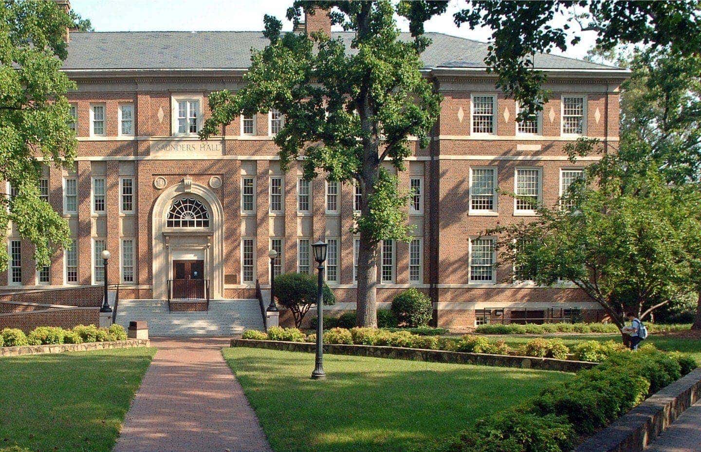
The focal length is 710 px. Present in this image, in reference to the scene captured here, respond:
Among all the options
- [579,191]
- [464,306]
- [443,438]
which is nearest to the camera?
[443,438]

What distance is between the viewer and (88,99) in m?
32.0

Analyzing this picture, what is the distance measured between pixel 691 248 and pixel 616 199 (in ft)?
7.88

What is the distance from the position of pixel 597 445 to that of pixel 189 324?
77.3ft

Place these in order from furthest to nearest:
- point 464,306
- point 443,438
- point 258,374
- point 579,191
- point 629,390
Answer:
1. point 464,306
2. point 579,191
3. point 258,374
4. point 629,390
5. point 443,438

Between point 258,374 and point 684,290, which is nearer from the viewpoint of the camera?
point 258,374

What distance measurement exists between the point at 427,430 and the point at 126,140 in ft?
85.6

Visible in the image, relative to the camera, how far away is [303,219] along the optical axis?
1283 inches

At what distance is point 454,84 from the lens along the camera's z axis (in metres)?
31.3

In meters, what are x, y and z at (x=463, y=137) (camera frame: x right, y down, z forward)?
(5.01, -3.92, 31.44)

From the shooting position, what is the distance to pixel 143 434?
9.77 metres

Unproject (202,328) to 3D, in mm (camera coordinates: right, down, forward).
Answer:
(-6056, 4190, 28969)

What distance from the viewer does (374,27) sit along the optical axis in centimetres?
2216

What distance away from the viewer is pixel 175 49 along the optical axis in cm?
3416

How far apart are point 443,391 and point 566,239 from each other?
31.6 feet

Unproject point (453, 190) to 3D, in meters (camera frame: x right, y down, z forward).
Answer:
(4.60, -1.58, 31.45)

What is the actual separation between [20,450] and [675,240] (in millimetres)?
16604

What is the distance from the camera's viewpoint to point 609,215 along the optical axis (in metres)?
21.1

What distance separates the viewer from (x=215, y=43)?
114 feet

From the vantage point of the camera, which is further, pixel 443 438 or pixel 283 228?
pixel 283 228

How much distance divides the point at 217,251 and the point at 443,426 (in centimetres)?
2385

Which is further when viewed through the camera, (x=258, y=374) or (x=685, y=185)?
(x=685, y=185)

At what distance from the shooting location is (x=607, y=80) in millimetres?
31688
